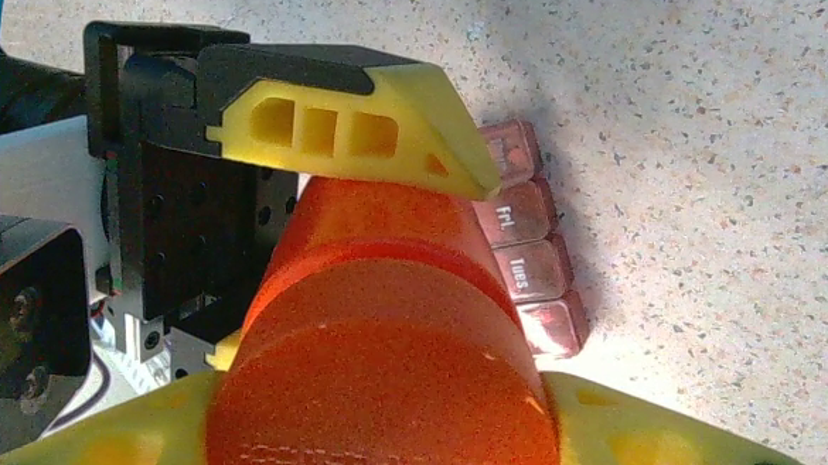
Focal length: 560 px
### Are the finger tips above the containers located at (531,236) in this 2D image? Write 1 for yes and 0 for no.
0

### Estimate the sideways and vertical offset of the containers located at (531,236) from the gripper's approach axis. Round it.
7 centimeters to the right, then 6 centimeters down

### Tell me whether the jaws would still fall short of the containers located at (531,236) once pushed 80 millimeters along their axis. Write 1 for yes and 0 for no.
1

